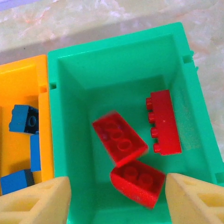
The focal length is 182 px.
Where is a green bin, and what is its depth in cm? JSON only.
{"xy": [117, 44], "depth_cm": 15.4}
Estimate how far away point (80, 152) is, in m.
0.172
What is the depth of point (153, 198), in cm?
15.9
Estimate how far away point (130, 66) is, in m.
0.188
